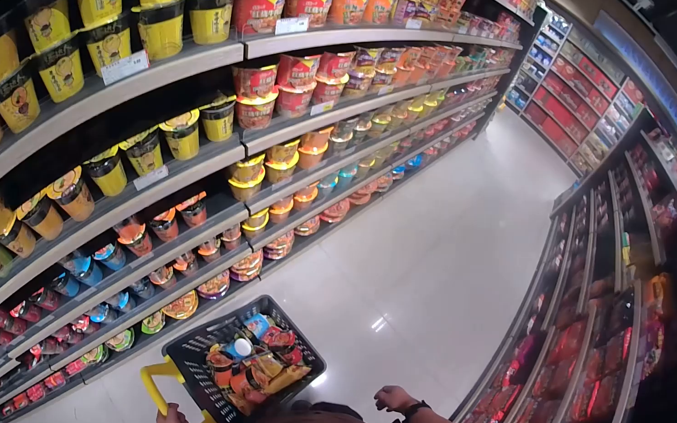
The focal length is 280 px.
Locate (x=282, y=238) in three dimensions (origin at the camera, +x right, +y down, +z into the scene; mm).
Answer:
(-264, 126, 1311)

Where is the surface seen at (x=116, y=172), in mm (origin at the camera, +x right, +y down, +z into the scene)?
(-501, -94, 491)

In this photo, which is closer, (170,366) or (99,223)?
(99,223)

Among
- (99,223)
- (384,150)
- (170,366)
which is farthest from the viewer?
(384,150)

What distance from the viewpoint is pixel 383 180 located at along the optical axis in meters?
1.76

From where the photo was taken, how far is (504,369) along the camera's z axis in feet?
4.29

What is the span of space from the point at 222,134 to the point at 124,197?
30.3cm

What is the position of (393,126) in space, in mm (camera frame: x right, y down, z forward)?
(281, -425, 1347)

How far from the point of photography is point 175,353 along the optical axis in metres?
0.69

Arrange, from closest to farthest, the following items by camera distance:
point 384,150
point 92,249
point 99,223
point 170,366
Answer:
point 99,223 < point 92,249 < point 170,366 < point 384,150

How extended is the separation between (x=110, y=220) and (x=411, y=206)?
1.80 meters

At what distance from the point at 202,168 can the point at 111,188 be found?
24.4cm

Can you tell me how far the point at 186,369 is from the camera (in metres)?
0.70

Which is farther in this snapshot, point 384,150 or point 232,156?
point 384,150

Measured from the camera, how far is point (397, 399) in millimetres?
554

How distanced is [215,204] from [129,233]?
0.31 meters

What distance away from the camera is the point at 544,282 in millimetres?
1806

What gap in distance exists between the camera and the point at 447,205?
206.8 cm

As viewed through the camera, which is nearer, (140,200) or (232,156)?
(140,200)

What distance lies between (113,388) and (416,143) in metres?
2.28

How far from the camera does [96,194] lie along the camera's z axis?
479 mm

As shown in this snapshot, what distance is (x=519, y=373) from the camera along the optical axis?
1172 mm

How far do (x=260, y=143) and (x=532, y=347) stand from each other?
1827mm
